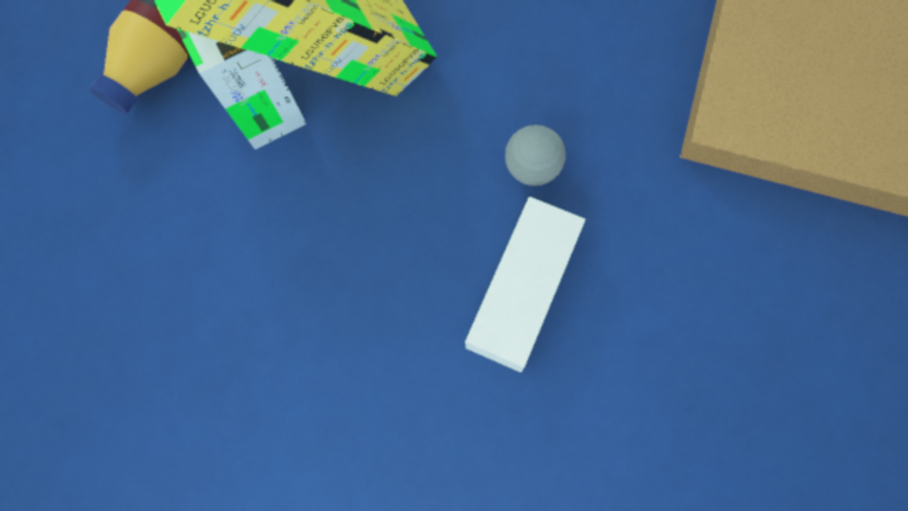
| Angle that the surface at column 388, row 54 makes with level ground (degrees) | 90 |
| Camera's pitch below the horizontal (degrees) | 74 |
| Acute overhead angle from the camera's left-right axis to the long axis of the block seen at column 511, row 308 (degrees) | 66 |
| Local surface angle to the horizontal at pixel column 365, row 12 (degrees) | 57 |
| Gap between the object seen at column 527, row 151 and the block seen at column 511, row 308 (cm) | 1.4 |
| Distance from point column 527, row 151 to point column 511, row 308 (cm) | 10.9 |
